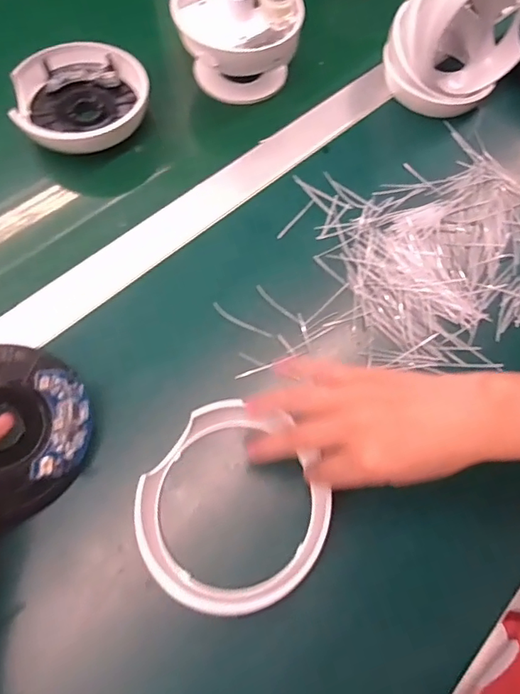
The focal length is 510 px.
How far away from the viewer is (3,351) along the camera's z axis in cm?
34.6

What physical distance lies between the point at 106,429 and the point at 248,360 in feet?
0.35

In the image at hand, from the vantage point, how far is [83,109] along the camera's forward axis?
467mm

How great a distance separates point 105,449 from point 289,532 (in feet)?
0.44

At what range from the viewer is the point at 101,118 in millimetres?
464

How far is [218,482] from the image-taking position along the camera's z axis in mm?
363

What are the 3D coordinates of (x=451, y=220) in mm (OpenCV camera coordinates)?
(174, -114, 434)

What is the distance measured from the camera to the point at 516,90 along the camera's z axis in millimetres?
506

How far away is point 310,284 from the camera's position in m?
0.41

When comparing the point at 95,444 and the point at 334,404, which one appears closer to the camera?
the point at 334,404

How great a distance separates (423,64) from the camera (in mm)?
431

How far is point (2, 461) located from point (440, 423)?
0.864ft

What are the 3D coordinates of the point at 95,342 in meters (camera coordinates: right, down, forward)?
(-0.120, -0.005, 0.386)

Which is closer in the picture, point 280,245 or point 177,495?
point 177,495

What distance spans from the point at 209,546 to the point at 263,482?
0.167 feet

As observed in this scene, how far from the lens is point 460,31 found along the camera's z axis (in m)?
0.49

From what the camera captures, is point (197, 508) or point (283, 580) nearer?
point (283, 580)

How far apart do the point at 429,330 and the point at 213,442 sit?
0.19 metres

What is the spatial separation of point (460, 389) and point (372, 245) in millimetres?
179

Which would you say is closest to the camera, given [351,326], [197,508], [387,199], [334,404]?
[334,404]

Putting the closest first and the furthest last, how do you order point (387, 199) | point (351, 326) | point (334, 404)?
point (334, 404) → point (351, 326) → point (387, 199)

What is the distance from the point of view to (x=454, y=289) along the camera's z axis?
0.41 meters

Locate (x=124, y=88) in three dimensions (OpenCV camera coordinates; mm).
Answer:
(-133, -253, 477)
